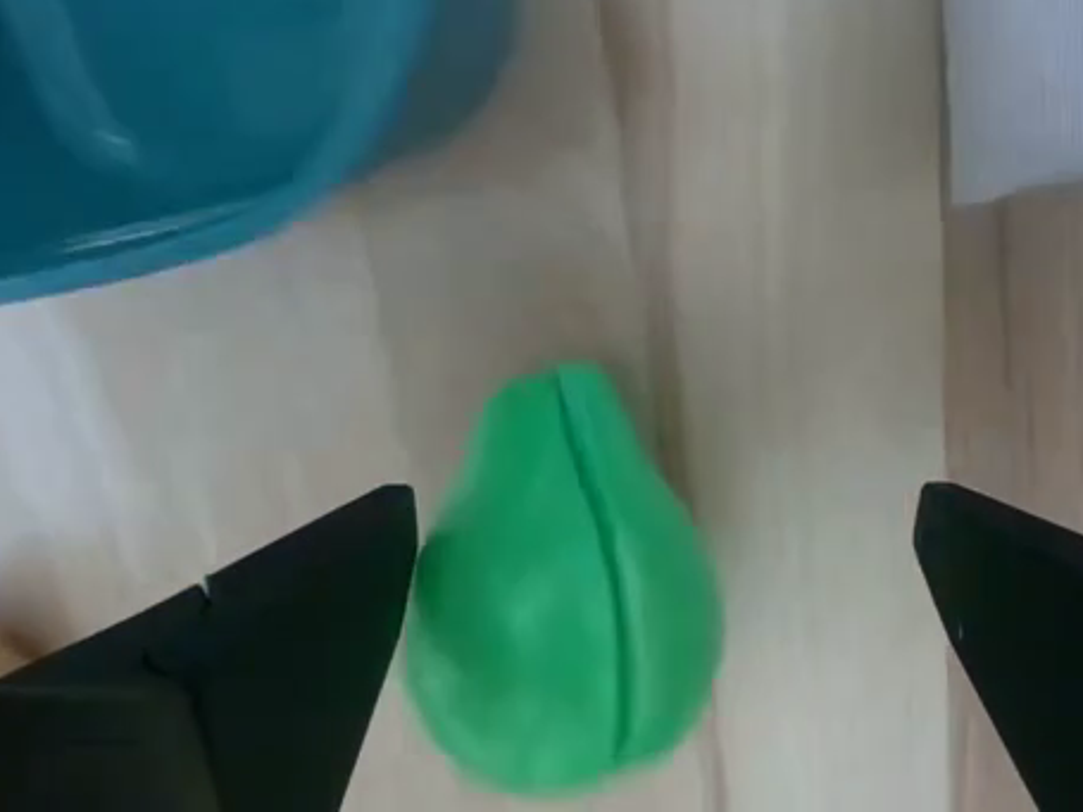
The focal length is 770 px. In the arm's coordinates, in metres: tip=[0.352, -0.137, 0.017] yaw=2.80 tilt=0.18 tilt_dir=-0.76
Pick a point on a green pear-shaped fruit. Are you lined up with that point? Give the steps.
Green pear-shaped fruit: at (560, 586)
Going straight down, the gripper lands at: (675, 519)
Gap right in the image ≈ -0.015 m
Gap up in the image ≈ -0.006 m
Image right, in the arm's axes = (cos(yaw), sin(yaw)) = (cos(2.80), sin(2.80)) = (-0.942, 0.335)
Image up, in the arm's axes = (-sin(yaw), cos(yaw)) = (-0.335, -0.942)
Move = gap right × image right + gap up × image up = -0.015 × (-0.942, 0.335) + (-0.006) × (-0.335, -0.942) = (0.016, 0.001) m
Goal = tip + move = (0.352, -0.137) + (0.016, 0.001) = (0.368, -0.136) m
Length of the move = √(0.016² + 0.001²) = 0.016 m
Lined up (within 0.02 m)? 0.016 < 0.02, so yes
